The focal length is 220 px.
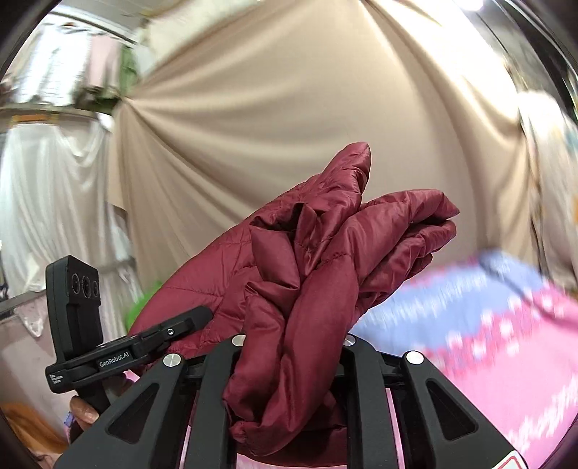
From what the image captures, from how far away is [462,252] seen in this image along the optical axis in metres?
0.520

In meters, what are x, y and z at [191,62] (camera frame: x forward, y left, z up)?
(0.493, 0.319, 0.582)

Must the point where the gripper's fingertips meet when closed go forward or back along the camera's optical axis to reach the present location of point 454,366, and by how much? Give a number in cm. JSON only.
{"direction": "forward", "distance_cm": 19.4}

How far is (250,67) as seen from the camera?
1.543 ft

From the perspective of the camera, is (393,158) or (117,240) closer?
(393,158)

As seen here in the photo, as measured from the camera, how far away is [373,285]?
0.102 metres

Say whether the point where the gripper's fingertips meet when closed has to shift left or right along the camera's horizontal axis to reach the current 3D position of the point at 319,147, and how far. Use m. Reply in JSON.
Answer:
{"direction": "right", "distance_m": 0.070}

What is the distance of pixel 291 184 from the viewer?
1.849 ft

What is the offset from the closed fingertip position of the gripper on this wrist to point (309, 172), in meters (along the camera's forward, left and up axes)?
(0.412, -0.046, 0.212)

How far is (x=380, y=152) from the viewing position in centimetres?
48.4

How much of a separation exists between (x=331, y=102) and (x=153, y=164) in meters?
0.667

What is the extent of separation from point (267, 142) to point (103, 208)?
0.760m

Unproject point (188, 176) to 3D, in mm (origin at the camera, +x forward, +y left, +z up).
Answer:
(670, 339, 220)

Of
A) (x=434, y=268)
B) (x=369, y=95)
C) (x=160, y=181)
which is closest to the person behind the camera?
(x=369, y=95)

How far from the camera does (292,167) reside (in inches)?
21.55

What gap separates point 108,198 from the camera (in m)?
0.676

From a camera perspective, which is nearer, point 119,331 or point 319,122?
point 319,122

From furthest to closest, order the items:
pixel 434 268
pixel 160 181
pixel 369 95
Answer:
pixel 160 181, pixel 434 268, pixel 369 95

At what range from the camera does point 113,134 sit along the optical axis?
63.8 centimetres

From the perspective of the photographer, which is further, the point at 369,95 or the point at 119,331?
the point at 119,331

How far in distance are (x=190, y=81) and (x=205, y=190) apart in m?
0.379

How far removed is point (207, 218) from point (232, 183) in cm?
17.0

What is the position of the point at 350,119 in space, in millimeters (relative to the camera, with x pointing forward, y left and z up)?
(471, -146, 298)

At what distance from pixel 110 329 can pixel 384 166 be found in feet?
3.734

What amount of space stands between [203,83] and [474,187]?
0.836 meters

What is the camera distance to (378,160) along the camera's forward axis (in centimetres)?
49.2

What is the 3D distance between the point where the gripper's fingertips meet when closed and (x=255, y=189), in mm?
513
